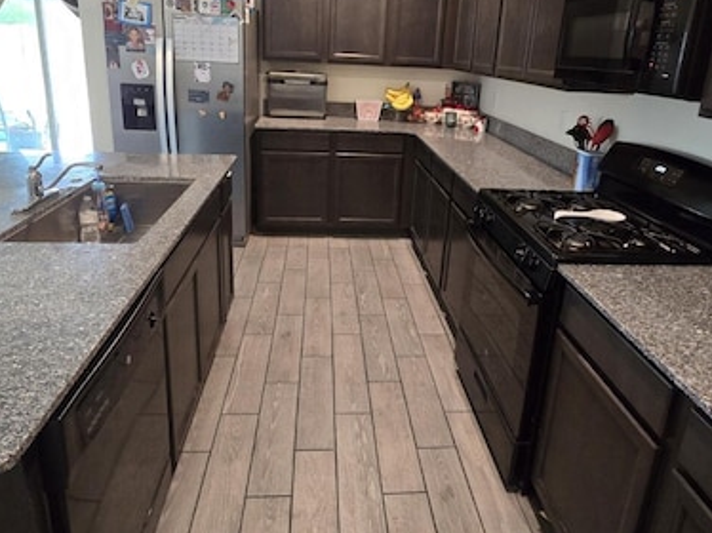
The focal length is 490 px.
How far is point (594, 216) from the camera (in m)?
1.77
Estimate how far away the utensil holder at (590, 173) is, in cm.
224.2
